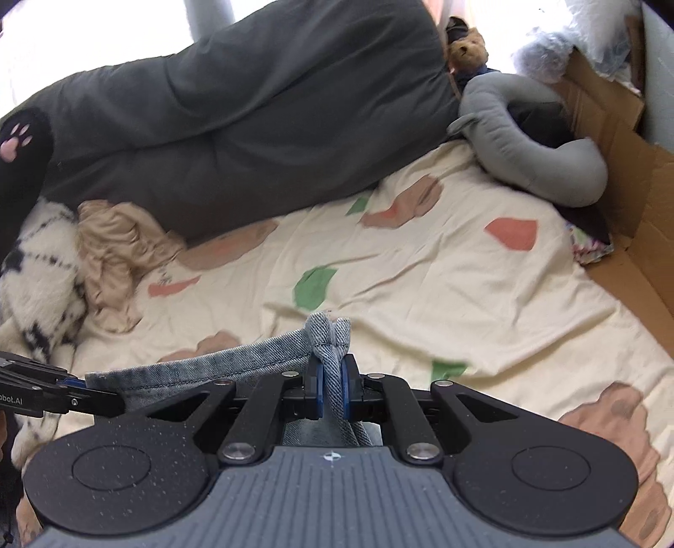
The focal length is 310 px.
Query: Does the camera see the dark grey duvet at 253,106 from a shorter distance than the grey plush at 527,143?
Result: nope
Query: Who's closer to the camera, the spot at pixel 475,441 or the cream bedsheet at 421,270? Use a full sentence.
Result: From the camera's viewpoint, the closer of the spot at pixel 475,441 and the cream bedsheet at 421,270 is the spot at pixel 475,441.
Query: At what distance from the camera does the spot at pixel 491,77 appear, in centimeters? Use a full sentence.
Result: The spot at pixel 491,77 is at a depth of 41.3 centimeters.
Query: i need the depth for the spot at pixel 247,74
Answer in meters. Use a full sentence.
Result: From the viewpoint of this photo, the spot at pixel 247,74 is 0.404 meters away.
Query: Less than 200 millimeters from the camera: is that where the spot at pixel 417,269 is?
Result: nope
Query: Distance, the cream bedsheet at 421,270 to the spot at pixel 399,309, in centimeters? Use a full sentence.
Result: Going straight from the cream bedsheet at 421,270 to the spot at pixel 399,309 covers 6.3 centimeters.
